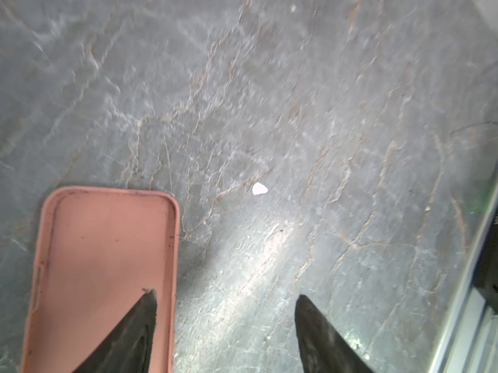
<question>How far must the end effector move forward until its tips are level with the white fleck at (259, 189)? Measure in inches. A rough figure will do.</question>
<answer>Approximately 3 inches.</answer>
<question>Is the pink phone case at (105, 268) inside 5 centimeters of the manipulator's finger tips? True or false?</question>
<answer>false</answer>
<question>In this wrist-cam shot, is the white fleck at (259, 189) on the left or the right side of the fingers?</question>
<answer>Right, as far as I can tell.</answer>
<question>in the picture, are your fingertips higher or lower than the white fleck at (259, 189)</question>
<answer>In the picture, the fingertips appear lower than the white fleck at (259, 189).</answer>
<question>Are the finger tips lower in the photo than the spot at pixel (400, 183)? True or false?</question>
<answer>True.</answer>
